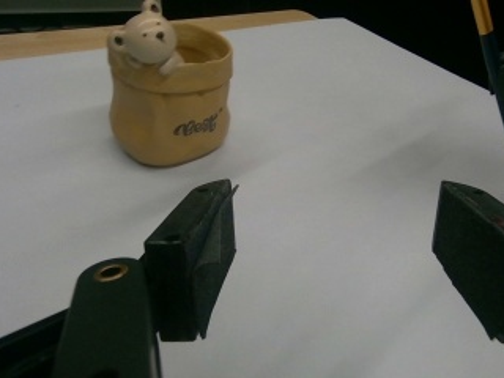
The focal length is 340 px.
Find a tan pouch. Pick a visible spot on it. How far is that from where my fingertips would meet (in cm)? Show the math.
Where the fingertips would meet: pixel (333, 208), depth ≈ 11.2 cm
Tan pouch: pixel (169, 109), depth ≈ 21.7 cm
Forward = object depth - fingertip depth = 21.7 - 11.2 = 10.5 cm
Right of the fingertips ≈ -9.5 cm
Down from the fingertips ≈ -5.7 cm
Straight-line distance = √(forward² + right² + down²) = √(10.5² + (-9.5)² + (-5.7)²) = 15.3 cm
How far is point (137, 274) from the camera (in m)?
0.066
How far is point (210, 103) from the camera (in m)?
0.234
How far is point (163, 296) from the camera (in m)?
0.070
